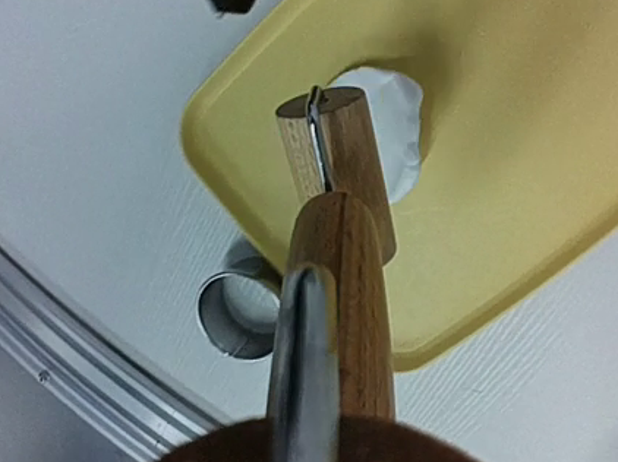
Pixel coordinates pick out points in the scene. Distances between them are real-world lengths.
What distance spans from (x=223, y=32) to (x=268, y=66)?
0.039 m

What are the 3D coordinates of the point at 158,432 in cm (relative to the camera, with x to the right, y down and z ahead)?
(-12.6, 16.9, 38.8)

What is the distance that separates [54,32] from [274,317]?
0.886ft

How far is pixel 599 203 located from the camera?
255 millimetres

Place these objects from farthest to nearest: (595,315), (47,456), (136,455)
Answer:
(47,456) > (136,455) > (595,315)

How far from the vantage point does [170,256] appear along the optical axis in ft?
1.152

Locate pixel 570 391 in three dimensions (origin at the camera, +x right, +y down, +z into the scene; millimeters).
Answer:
(171, 108, 291)

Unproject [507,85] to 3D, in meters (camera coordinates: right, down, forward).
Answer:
(0.109, -0.079, 0.254)

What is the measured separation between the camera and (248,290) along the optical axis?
13.11 inches

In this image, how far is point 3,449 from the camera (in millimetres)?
489

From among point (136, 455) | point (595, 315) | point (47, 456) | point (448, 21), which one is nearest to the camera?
point (448, 21)

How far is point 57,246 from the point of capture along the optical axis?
38.5 cm

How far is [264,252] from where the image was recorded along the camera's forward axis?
31.6 cm

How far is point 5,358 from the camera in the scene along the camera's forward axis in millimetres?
432

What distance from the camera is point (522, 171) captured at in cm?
26.4

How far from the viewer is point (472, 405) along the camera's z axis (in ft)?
1.032

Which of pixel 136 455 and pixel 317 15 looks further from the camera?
pixel 136 455

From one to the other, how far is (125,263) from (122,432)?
0.510ft

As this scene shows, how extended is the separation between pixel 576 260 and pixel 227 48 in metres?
0.246

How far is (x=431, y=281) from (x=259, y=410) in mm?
168

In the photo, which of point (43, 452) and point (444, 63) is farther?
point (43, 452)

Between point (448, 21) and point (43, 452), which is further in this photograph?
point (43, 452)

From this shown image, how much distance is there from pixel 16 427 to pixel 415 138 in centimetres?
50.2
